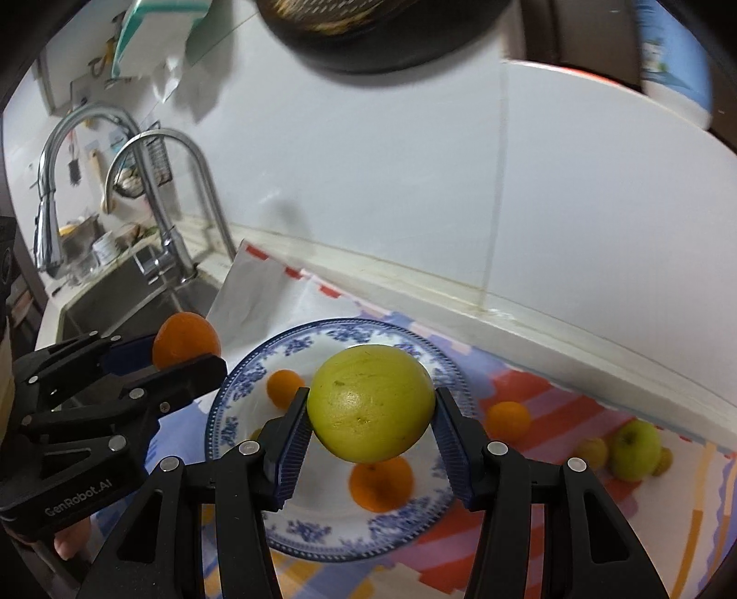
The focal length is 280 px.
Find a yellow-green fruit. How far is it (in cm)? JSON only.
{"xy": [372, 396], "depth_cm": 9.4}
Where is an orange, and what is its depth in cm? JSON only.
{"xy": [185, 337], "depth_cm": 11.9}
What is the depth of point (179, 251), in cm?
41.7
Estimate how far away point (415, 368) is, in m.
0.105
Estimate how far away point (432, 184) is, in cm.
19.7
